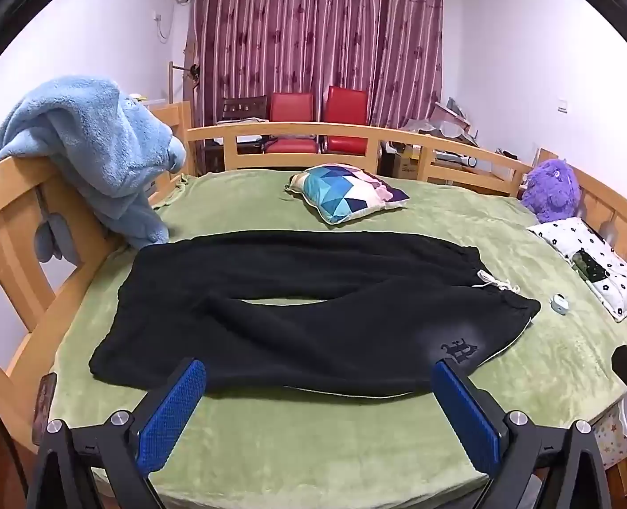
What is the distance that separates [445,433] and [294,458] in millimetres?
220

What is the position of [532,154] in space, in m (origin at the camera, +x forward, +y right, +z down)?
(1.319, 1.469, -0.731)

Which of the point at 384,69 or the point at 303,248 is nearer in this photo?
the point at 303,248

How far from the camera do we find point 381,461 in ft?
0.893

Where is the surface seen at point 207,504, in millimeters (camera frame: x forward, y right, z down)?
(208, -135, 299)

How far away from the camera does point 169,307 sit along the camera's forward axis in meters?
0.484

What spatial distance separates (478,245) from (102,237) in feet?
3.802

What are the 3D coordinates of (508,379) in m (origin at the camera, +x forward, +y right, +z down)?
(0.369, 0.361, 0.221)

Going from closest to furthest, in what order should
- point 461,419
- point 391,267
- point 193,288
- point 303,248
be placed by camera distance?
point 461,419 → point 193,288 → point 391,267 → point 303,248

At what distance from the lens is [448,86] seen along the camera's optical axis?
2.142 metres

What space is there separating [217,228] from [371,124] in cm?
212.3

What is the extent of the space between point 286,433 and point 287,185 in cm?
91.8

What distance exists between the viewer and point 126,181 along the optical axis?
0.474 m

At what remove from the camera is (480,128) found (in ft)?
6.265

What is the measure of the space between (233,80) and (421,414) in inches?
104.07

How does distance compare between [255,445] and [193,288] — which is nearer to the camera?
[255,445]

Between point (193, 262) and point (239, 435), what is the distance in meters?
0.433

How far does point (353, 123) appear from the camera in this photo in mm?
2151

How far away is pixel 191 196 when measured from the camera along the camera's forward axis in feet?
3.343

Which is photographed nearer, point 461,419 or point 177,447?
point 461,419

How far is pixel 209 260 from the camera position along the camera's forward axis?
2.060ft

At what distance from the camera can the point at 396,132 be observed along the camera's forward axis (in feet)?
3.734

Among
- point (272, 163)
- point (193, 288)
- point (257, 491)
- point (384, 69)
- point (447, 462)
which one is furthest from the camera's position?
point (384, 69)
